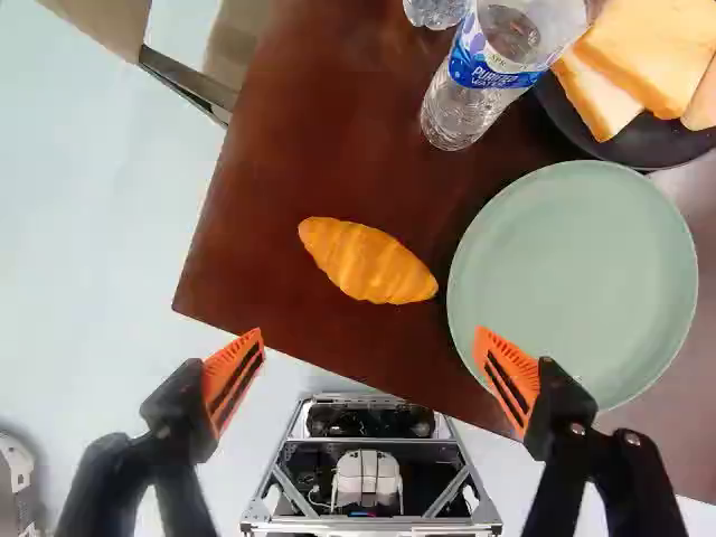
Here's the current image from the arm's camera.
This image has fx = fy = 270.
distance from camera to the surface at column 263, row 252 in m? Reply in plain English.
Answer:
Along the camera's viewing axis, the surface at column 263, row 252 is 0.283 metres out.
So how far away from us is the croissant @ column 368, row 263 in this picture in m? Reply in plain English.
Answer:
The camera is separated from the croissant @ column 368, row 263 by 0.237 metres.
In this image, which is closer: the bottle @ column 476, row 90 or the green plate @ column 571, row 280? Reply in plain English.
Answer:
Comparing the bottle @ column 476, row 90 with the green plate @ column 571, row 280, the nearer to the camera is the bottle.
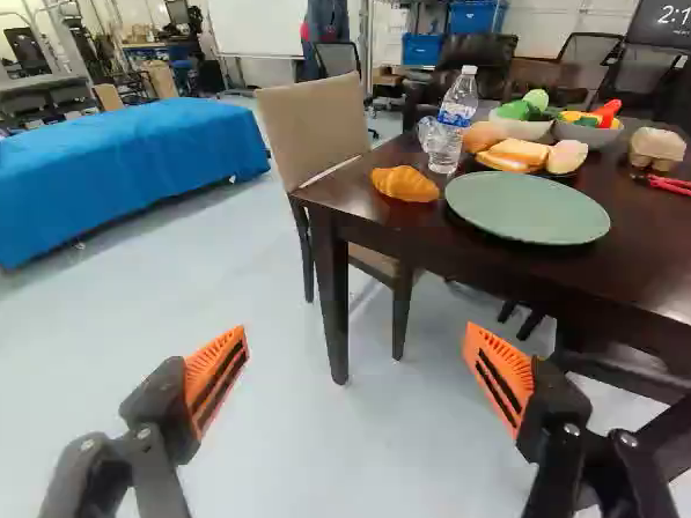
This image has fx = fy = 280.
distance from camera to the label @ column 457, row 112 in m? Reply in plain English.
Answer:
Along the camera's viewing axis, the label @ column 457, row 112 is 0.546 metres out.
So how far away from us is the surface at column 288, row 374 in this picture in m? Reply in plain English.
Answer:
The camera is separated from the surface at column 288, row 374 by 1.054 metres.
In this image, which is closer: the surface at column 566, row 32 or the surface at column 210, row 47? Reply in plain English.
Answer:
Comparing the surface at column 566, row 32 with the surface at column 210, row 47, the nearer to the camera is the surface at column 566, row 32.
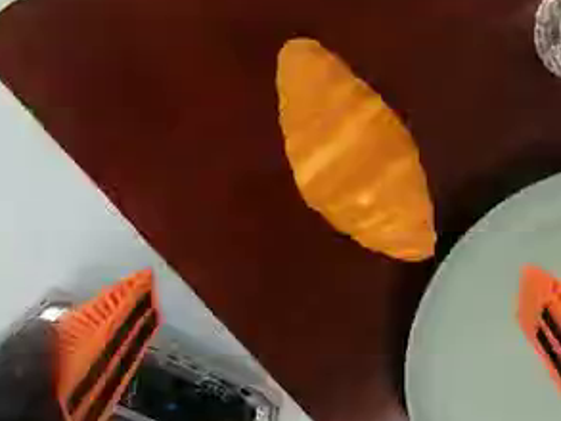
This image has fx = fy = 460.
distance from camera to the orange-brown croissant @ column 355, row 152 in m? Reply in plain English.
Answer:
Along the camera's viewing axis, the orange-brown croissant @ column 355, row 152 is 0.232 metres out.
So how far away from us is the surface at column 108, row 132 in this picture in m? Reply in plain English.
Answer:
The camera is separated from the surface at column 108, row 132 by 0.274 metres.
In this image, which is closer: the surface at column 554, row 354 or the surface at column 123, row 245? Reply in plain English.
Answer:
Comparing the surface at column 554, row 354 with the surface at column 123, row 245, the nearer to the camera is the surface at column 554, row 354.
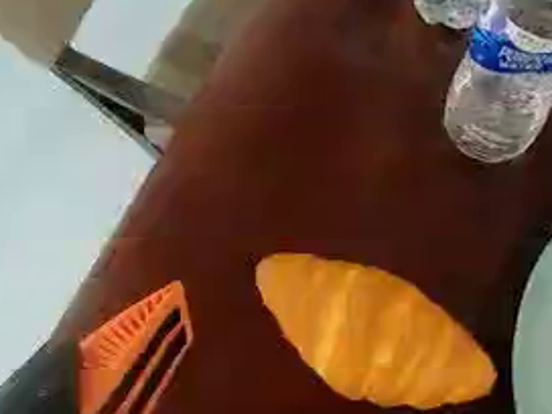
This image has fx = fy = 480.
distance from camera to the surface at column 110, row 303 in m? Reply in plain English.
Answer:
Along the camera's viewing axis, the surface at column 110, row 303 is 0.331 metres out.
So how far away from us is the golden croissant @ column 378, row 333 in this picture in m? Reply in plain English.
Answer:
The camera is separated from the golden croissant @ column 378, row 333 by 0.246 metres.
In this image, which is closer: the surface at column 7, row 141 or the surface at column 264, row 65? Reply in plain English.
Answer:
Comparing the surface at column 7, row 141 with the surface at column 264, row 65, the nearer to the camera is the surface at column 264, row 65.
